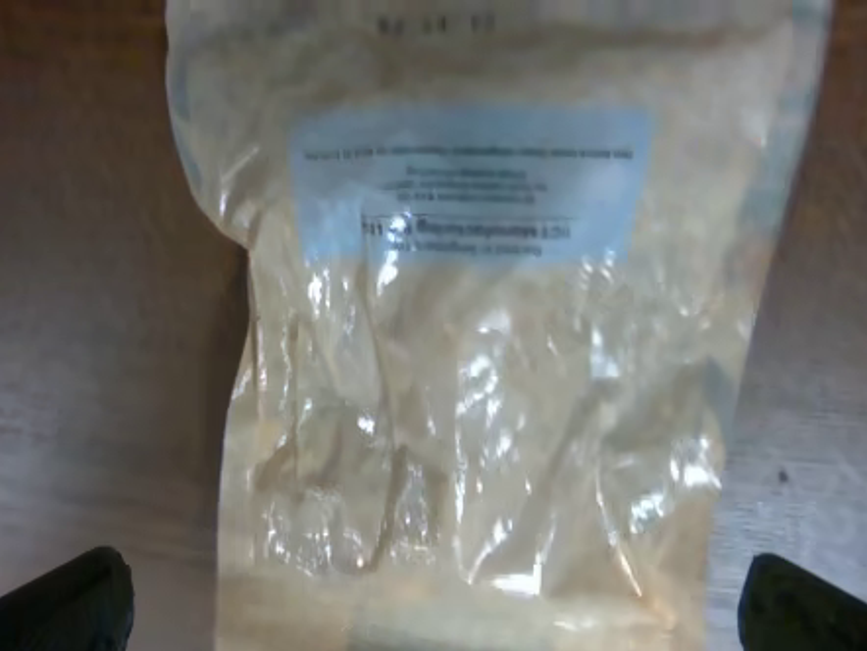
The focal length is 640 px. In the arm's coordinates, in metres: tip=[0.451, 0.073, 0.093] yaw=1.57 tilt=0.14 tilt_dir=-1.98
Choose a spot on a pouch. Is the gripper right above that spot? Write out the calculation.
Pouch: at (477, 375)
Where the gripper would land: (479, 355)
Gap right in the picture ~ 0.000 m
Gap up in the picture ~ -0.007 m
Picture right, in the arm's axes = (cos(yaw), sin(yaw)) = (cos(1.57), sin(1.57)) = (0.001, 1.000)
Picture up, in the arm's axes = (-sin(yaw), cos(yaw)) = (-1.000, 0.001)
Move = gap right * picture right + gap up * picture up = 0.000 * (0.001, 1.000) + (-0.007) * (-1.000, 0.001) = (0.007, 0.000) m
Goal = tip + move = (0.451, 0.073) + (0.007, 0.000) = (0.458, 0.073) m
Length of the move = sqrt(0.007**2 + 0.000**2) = 0.007 m
Lined up (within 0.02 m)? 0.007 < 0.02, so yes
